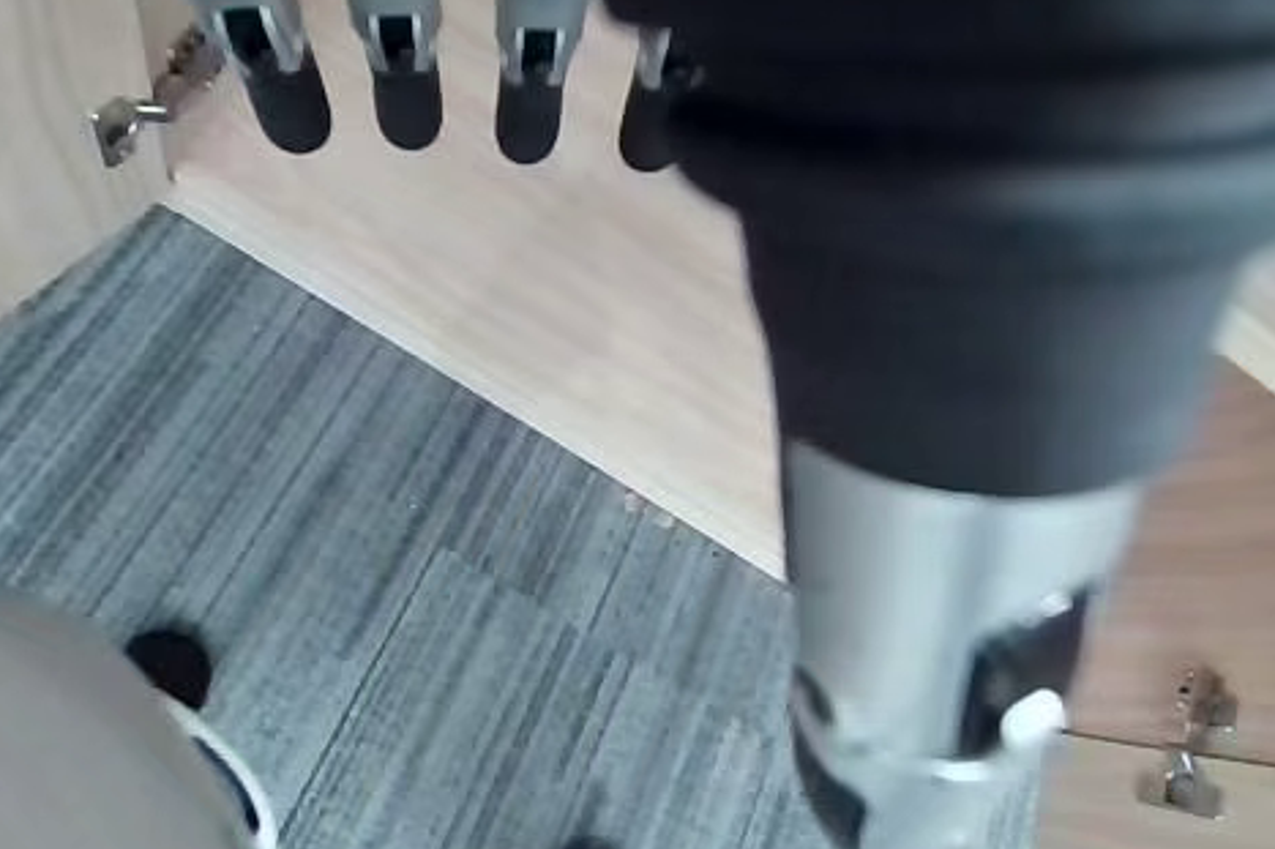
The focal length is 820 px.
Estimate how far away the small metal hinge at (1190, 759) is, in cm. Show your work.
True size ≈ 9.8 cm
Opposite edges: (1178, 810), (1213, 672)
Size in the image = √((1213 − 1178)² + (810 − 672)²) = 142 px
Depth = focal length × true size ÷ size in the image = 820 × 9.8 ÷ 142 = 56.6 cm
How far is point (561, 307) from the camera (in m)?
0.621
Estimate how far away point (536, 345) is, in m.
0.609
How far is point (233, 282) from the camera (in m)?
0.617
